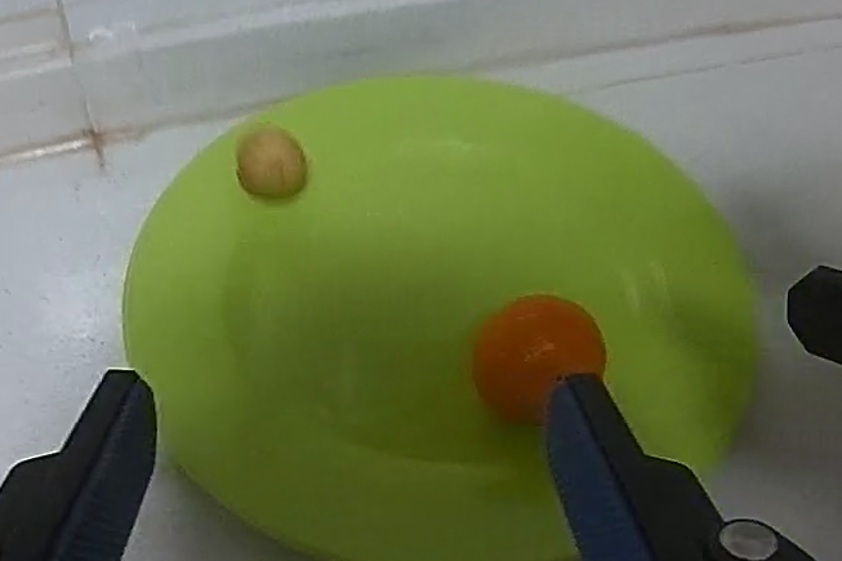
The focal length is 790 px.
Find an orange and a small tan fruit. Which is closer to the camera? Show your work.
Orange: at (535, 355), depth ≈ 22.2 cm
Small tan fruit: at (271, 164), depth ≈ 30.8 cm
Comparison: 22.2 < 30.8
Closer: orange
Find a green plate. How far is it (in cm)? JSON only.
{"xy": [361, 445], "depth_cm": 23.2}
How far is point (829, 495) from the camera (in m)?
0.212
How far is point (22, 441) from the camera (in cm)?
23.8
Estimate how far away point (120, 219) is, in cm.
31.5
